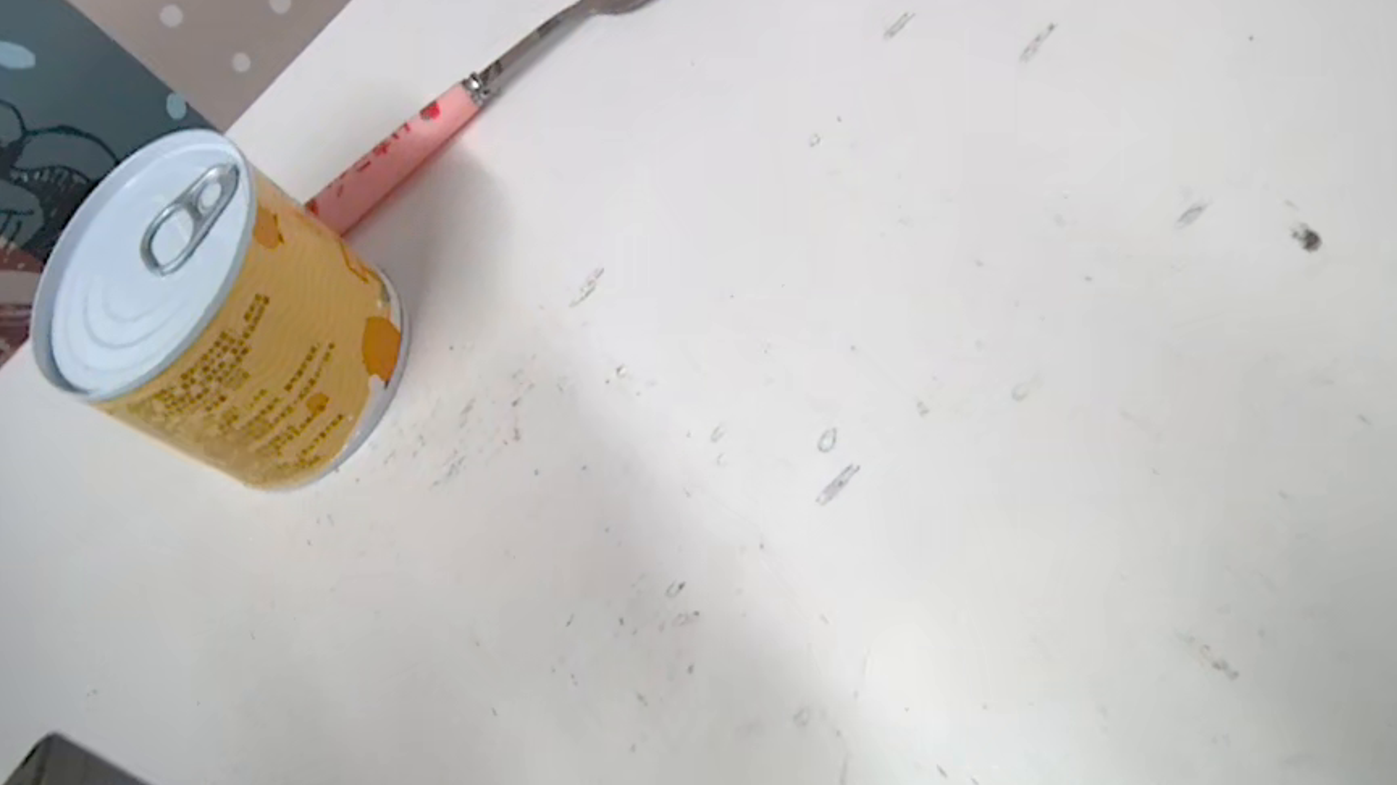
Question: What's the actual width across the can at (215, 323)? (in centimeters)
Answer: 7cm

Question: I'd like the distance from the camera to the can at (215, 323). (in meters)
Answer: 0.27m

